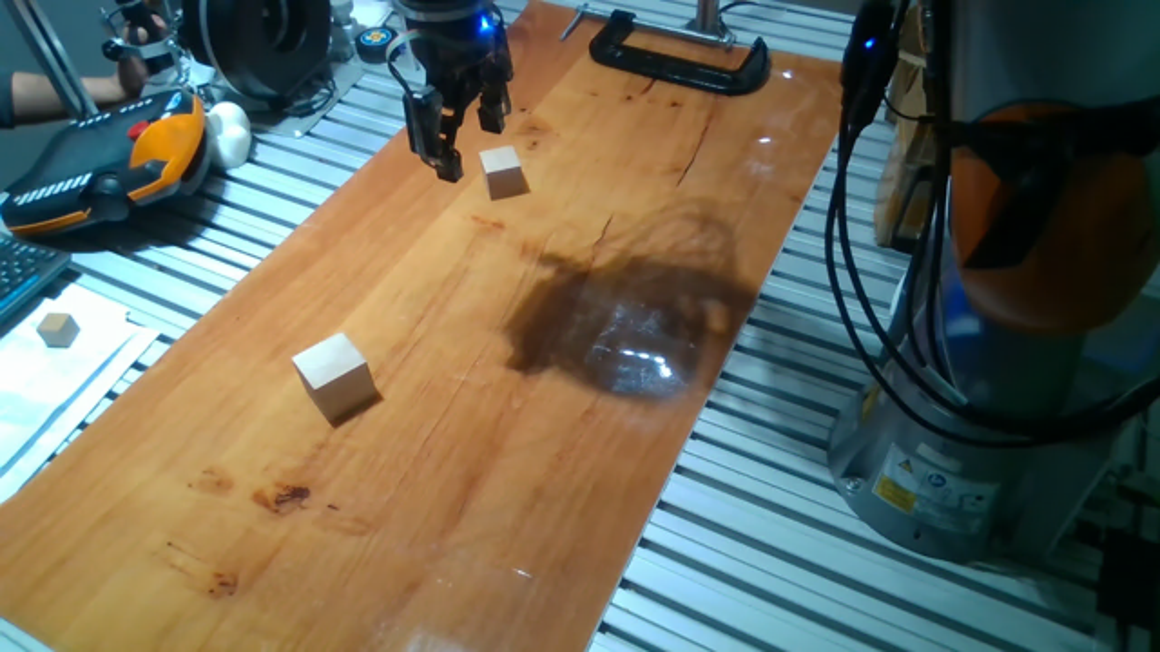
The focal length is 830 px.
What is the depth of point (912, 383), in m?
0.69
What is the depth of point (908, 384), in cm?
69.3
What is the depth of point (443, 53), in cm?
72.2
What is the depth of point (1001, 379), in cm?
65.4
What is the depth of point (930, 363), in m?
0.68
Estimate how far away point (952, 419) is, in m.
0.67
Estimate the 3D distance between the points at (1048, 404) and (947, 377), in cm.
7.6
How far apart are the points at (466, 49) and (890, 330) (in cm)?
44.4
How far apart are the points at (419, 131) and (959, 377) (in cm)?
50.4
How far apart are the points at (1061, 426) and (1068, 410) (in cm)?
1.4
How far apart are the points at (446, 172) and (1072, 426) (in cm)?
58.4
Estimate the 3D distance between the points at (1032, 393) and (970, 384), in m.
0.04
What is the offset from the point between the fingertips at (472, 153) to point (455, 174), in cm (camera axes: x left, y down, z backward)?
1.1, 2.9, 3.7
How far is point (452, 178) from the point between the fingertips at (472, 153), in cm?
4.9
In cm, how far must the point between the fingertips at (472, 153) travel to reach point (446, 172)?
5.6
